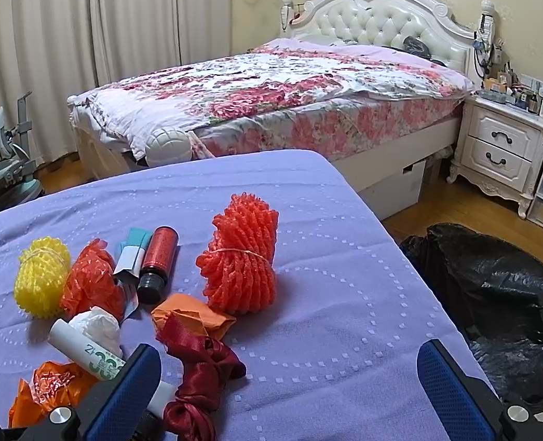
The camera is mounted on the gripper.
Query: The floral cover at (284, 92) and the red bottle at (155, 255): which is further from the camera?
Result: the floral cover
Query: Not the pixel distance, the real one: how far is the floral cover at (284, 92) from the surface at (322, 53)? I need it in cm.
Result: 141.2 cm
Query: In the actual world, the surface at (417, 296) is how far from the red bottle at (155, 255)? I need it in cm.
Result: 20.2 cm
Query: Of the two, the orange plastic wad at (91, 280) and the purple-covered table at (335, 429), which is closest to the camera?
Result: the purple-covered table
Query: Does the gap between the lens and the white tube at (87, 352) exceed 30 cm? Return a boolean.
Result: false
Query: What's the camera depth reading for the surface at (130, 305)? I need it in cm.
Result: 21.3 cm
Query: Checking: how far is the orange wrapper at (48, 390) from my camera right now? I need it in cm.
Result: 12.6 cm
